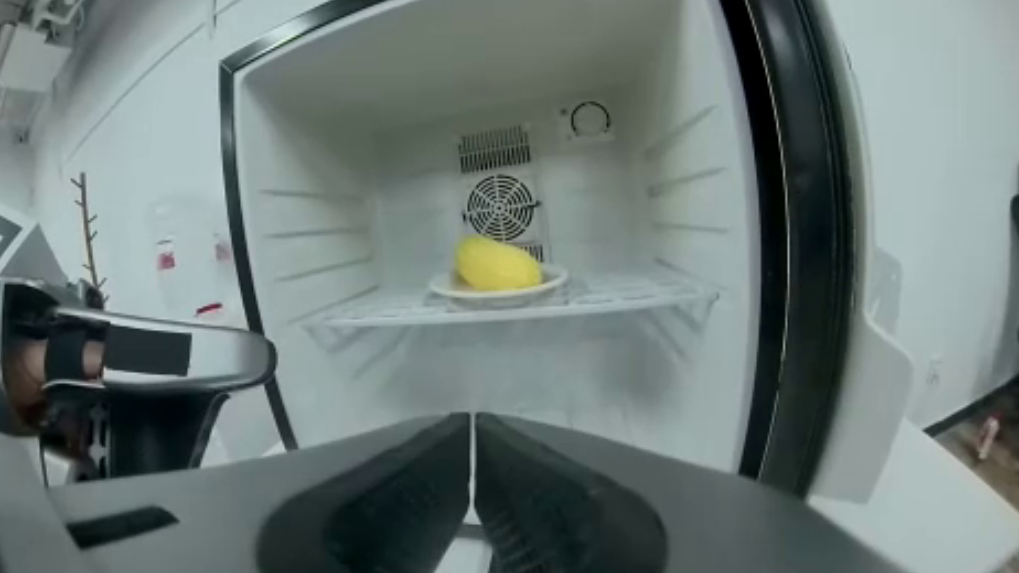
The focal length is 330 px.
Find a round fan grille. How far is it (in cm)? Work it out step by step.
Position in the image: (499, 206)
Edge pixels: (470, 196), (533, 217)
Span in pixels = sqrt((533 - 470)^2 + (217 - 196)^2) = 66 px
Actual span ≈ 8.3 cm
Distance from the camera = focal length * actual span / span in pixels = 330 * 8.3 / 66 = 41.5 cm
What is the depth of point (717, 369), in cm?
21.1
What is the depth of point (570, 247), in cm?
40.2
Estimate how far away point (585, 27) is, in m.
0.247
